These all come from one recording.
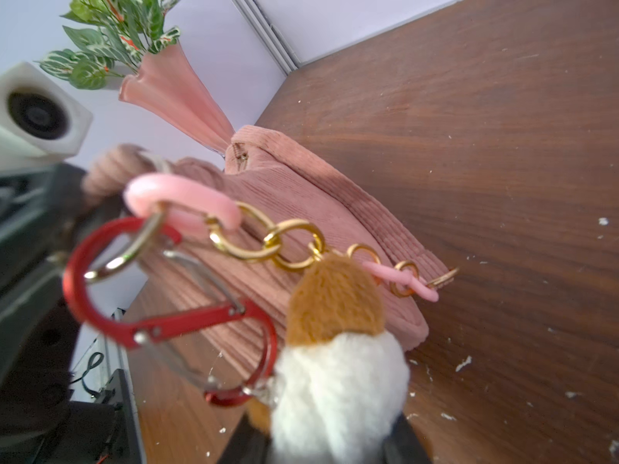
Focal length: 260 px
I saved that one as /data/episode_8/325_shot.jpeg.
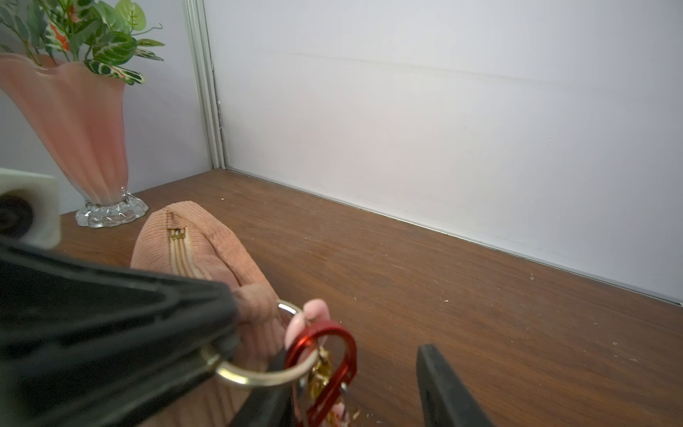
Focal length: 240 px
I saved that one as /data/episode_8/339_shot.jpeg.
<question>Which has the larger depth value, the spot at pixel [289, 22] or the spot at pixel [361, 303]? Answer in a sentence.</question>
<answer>Measured from the camera, the farther of the spot at pixel [289, 22] and the spot at pixel [361, 303] is the spot at pixel [289, 22].</answer>
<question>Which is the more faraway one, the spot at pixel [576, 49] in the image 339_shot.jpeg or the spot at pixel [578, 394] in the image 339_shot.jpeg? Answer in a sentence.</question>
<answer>Looking at the spot at pixel [576, 49] in the image 339_shot.jpeg and the spot at pixel [578, 394] in the image 339_shot.jpeg, the one further back is the spot at pixel [576, 49] in the image 339_shot.jpeg.</answer>
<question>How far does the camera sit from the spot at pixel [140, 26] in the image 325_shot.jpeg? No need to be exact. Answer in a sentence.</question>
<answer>Looking through the camera, the spot at pixel [140, 26] in the image 325_shot.jpeg is about 17 inches away.</answer>
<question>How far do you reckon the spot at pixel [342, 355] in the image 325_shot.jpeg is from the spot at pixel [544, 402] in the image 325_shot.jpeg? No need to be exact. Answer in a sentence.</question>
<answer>The direct distance between the spot at pixel [342, 355] in the image 325_shot.jpeg and the spot at pixel [544, 402] in the image 325_shot.jpeg works out to 6 inches.</answer>
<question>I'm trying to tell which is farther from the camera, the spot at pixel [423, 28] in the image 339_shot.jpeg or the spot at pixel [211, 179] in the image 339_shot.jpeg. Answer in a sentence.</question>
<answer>Between the spot at pixel [423, 28] in the image 339_shot.jpeg and the spot at pixel [211, 179] in the image 339_shot.jpeg, the one lying at greater depth is the spot at pixel [211, 179] in the image 339_shot.jpeg.</answer>
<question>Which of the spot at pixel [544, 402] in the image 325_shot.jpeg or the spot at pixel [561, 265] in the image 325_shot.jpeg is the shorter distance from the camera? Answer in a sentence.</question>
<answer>From the camera's viewpoint, the closer of the spot at pixel [544, 402] in the image 325_shot.jpeg and the spot at pixel [561, 265] in the image 325_shot.jpeg is the spot at pixel [544, 402] in the image 325_shot.jpeg.</answer>
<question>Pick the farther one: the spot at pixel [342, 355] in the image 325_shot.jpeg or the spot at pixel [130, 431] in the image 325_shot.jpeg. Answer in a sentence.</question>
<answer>Between the spot at pixel [342, 355] in the image 325_shot.jpeg and the spot at pixel [130, 431] in the image 325_shot.jpeg, the more distant from the lens is the spot at pixel [130, 431] in the image 325_shot.jpeg.</answer>
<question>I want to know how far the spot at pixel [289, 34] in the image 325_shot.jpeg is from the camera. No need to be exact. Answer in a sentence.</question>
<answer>The distance between the camera and the spot at pixel [289, 34] in the image 325_shot.jpeg comes out to 27 inches.</answer>
